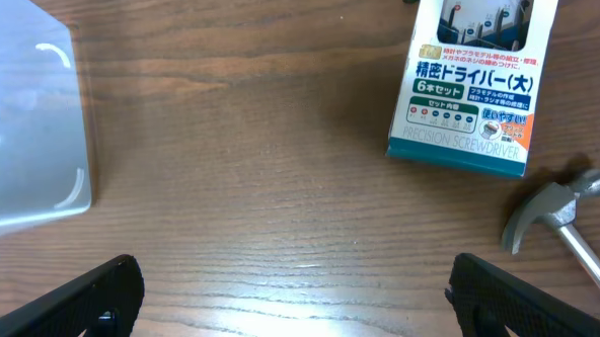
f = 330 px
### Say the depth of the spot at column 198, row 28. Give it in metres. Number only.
0.253

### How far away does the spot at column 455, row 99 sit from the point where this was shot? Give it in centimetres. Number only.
19.5

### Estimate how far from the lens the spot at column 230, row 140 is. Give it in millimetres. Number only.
240

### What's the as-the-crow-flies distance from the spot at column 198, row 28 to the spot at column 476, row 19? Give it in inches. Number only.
7.8

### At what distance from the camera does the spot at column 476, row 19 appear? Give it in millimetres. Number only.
212

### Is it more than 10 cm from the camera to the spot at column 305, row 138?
Yes

